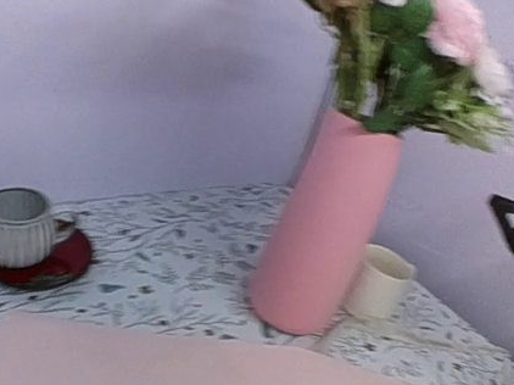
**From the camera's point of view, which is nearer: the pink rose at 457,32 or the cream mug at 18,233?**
pink rose

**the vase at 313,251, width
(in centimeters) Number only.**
10.3

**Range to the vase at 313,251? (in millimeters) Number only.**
453

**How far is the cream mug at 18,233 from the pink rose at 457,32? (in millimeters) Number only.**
488

